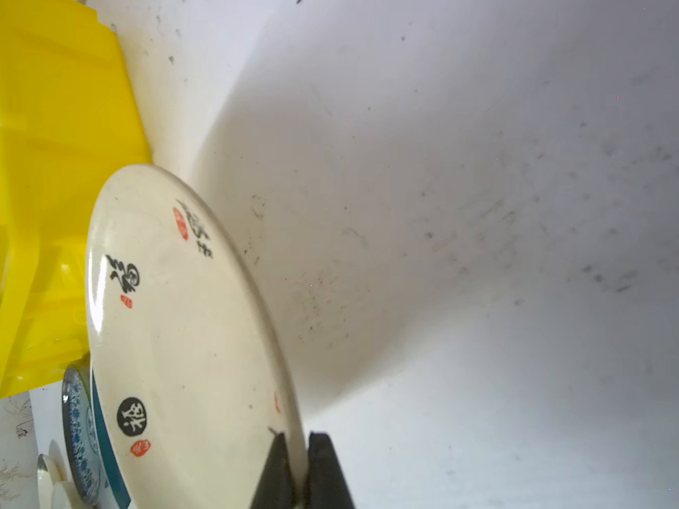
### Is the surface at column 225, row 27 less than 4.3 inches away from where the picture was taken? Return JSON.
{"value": false}

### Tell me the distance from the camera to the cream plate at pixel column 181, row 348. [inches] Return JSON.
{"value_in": 6.0}

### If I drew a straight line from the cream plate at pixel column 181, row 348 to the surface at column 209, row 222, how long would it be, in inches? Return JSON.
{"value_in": 3.5}

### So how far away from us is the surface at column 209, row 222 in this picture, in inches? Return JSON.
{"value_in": 3.4}

